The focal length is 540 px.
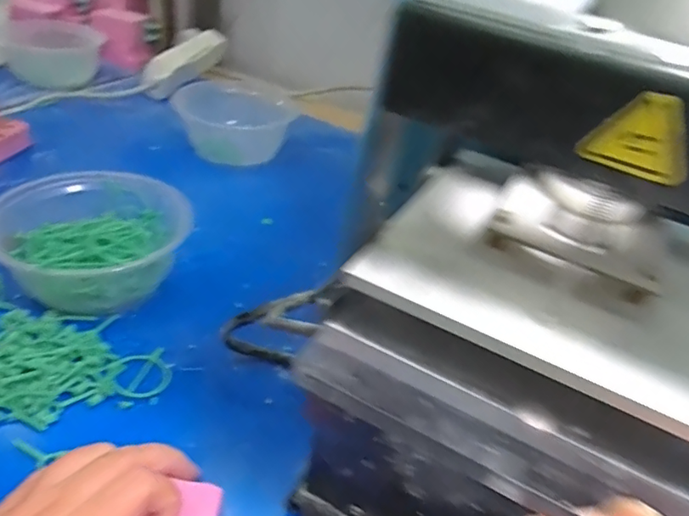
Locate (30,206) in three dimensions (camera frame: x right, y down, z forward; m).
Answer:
(-0.239, -0.039, 0.415)

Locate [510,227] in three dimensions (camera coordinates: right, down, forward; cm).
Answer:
(6.4, -1.2, 20.4)

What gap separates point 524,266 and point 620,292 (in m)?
0.04

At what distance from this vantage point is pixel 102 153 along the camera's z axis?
60.1cm

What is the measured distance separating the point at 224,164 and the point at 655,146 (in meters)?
0.52

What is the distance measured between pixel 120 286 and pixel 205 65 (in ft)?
1.72

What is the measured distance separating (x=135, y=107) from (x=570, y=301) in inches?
25.26

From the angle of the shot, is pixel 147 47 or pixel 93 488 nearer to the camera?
pixel 93 488

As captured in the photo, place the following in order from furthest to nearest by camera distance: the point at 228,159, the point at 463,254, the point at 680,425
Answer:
the point at 228,159, the point at 463,254, the point at 680,425

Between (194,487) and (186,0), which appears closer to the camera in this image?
(194,487)

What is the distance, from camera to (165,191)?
0.45 m

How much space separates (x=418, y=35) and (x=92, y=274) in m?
0.29

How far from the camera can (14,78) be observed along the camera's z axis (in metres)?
0.73

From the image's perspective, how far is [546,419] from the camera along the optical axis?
176mm

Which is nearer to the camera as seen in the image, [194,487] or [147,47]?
[194,487]

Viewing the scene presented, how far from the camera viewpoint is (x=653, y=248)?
0.21m

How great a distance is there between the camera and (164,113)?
2.259 ft

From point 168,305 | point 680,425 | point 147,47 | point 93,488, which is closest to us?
point 680,425

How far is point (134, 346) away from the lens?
37.5 centimetres

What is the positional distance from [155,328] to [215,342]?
0.146 feet

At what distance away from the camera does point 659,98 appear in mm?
124

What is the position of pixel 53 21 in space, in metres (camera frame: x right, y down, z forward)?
(-0.415, -0.338, 0.778)

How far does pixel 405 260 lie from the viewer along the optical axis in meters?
0.19
